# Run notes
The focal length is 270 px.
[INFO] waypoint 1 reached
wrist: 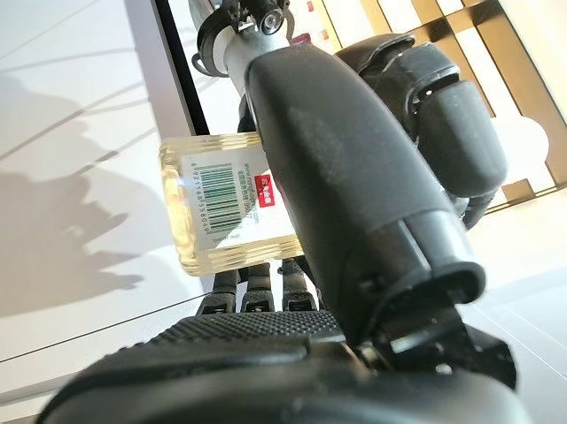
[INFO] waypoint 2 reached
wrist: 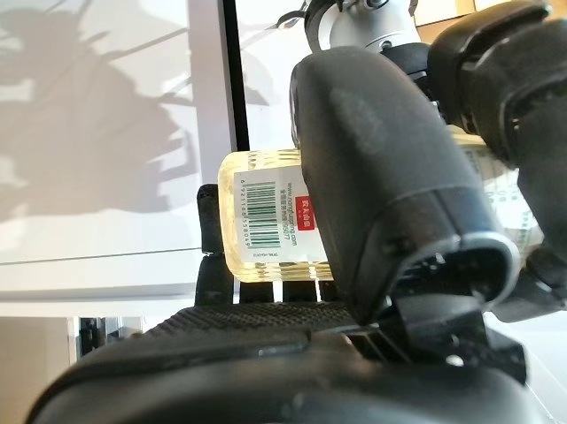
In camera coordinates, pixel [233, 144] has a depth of 364 mm.
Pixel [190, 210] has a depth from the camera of 393 mm.
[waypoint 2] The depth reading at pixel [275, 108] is 331 mm.
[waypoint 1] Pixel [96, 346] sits 417 mm from the camera.
